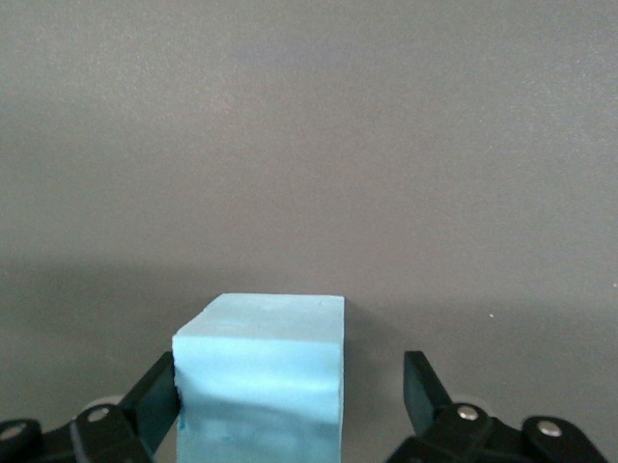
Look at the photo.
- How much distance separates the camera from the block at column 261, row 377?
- 129 mm
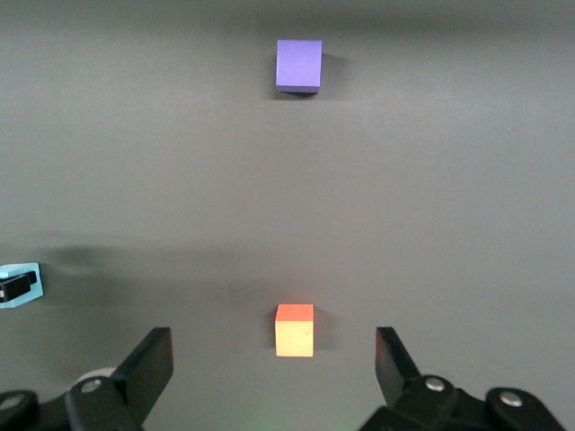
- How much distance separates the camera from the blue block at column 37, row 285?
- 605 mm
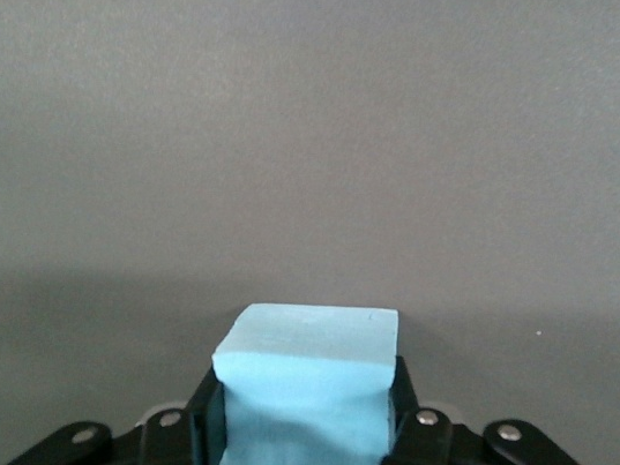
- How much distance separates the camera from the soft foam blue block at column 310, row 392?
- 140 mm
